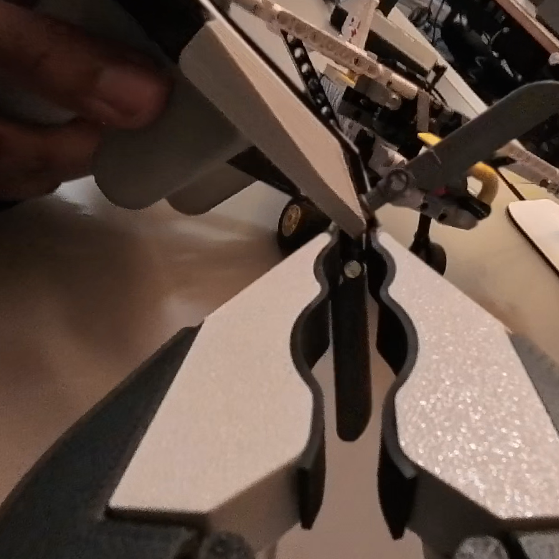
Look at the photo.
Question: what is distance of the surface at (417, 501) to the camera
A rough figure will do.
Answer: The depth is 7 cm.

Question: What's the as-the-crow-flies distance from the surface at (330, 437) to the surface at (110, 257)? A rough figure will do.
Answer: It comes to 12 cm.

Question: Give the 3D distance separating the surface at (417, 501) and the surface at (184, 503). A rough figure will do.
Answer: Estimated: 3 cm.

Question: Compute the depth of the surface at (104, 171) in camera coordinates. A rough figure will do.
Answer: About 16 cm from the camera.

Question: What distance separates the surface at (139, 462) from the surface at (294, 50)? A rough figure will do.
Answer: About 22 cm apart.

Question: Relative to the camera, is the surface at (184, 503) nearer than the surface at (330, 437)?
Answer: Yes.

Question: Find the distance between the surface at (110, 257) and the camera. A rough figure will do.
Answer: It's 22 cm away.

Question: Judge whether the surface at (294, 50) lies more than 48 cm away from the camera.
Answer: No.

